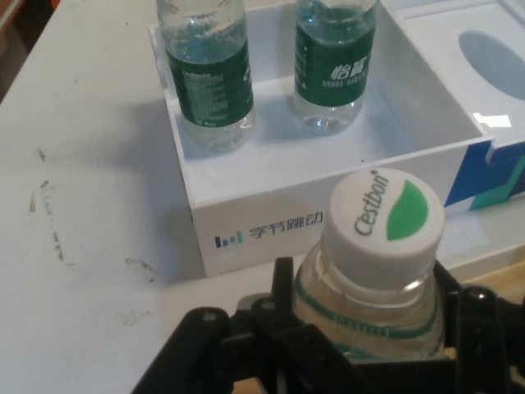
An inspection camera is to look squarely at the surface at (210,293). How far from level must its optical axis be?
90 deg

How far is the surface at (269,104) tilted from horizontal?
1 deg

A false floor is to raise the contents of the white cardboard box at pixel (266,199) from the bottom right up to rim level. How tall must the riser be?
3.0 inches

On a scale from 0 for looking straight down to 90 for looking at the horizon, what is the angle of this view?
39 deg

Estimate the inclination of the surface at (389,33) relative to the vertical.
2 deg

